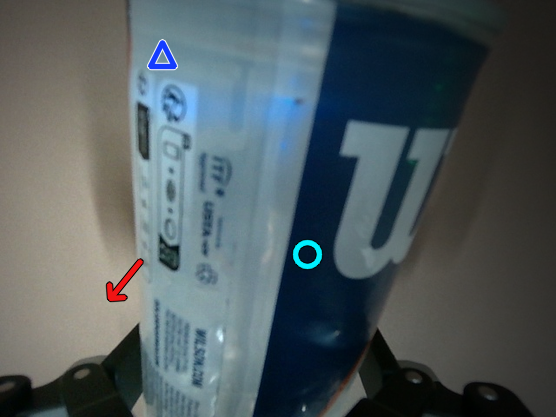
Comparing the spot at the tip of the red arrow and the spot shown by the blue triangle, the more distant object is the spot at the tip of the red arrow.
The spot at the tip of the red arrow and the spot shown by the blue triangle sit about 5.5 inches from each other.
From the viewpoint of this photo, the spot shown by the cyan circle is 3.1 inches away.
